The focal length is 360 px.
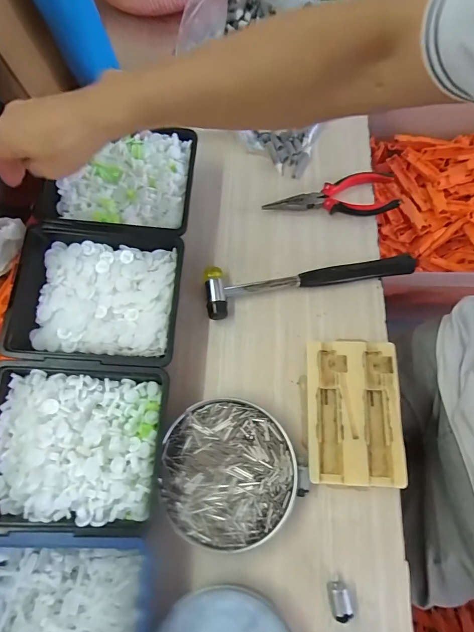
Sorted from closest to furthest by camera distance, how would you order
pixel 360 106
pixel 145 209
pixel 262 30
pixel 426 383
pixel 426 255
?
pixel 262 30, pixel 360 106, pixel 145 209, pixel 426 383, pixel 426 255

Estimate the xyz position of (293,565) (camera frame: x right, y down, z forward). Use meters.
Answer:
(0.053, 0.234, 0.332)

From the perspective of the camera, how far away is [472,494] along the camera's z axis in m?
0.418

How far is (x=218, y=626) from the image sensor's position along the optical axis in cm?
31.0

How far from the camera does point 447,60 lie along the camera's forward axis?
0.693ft

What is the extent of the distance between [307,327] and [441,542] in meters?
0.310

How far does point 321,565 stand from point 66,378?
0.978ft

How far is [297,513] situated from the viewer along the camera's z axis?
0.344 m

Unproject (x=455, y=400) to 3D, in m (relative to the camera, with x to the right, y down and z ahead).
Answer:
(0.261, 0.101, 0.424)

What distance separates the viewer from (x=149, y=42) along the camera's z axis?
1.830ft

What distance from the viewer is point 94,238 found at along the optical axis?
1.275 feet

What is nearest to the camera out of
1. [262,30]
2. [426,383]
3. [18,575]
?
[262,30]

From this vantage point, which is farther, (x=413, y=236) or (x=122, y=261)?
(x=413, y=236)

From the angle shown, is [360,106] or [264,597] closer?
[360,106]

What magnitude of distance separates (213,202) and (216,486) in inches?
13.74

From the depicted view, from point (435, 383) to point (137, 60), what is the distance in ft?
2.115

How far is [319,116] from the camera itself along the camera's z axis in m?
0.287

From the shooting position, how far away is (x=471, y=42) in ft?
0.662

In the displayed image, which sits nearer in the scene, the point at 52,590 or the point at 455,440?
the point at 52,590

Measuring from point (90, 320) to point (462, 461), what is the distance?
458 millimetres

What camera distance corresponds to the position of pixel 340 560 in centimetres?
33.1

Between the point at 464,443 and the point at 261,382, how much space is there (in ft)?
0.835

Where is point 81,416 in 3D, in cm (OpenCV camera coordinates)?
(-14.6, 9.5, 33.4)
